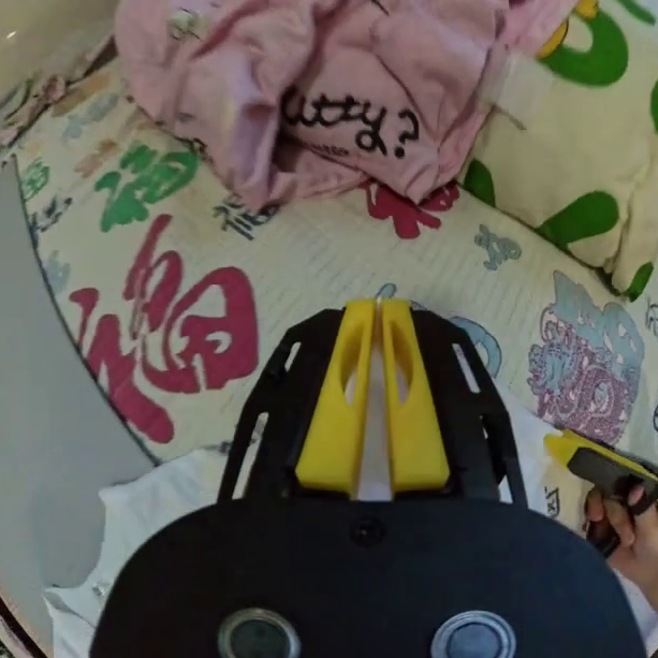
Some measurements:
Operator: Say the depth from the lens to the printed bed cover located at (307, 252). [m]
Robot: Depth: 0.41 m.
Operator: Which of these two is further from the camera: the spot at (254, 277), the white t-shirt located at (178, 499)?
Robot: Farther: the spot at (254, 277)
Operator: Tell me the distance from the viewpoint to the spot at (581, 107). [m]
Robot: Close to 0.23 m.
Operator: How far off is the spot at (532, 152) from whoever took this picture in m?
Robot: Approximately 0.31 m.
